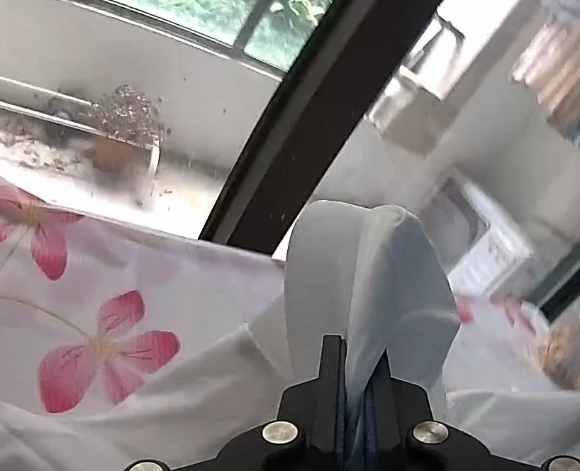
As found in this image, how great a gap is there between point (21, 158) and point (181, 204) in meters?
0.646

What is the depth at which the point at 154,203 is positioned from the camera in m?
1.557

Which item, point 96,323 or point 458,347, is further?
point 458,347

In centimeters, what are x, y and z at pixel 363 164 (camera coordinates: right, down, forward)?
(36.1, -35.1, 213.7)

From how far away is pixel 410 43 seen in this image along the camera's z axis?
38.3 cm

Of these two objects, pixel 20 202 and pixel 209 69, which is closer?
pixel 20 202

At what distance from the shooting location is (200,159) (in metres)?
1.898

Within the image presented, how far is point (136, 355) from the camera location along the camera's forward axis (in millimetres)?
261

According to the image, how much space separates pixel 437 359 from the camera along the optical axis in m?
0.133

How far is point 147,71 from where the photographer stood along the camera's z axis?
1567 millimetres

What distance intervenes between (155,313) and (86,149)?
56.41 inches

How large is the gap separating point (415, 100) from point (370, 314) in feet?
6.565

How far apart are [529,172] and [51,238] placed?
2335mm

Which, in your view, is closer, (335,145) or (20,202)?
(20,202)

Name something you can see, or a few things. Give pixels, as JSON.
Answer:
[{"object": "white garment", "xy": [371, 264]}]

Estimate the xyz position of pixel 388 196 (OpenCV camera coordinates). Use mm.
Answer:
(528, -208, 2303)

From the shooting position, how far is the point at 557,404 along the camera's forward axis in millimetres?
214

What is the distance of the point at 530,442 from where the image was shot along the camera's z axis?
20.7 cm
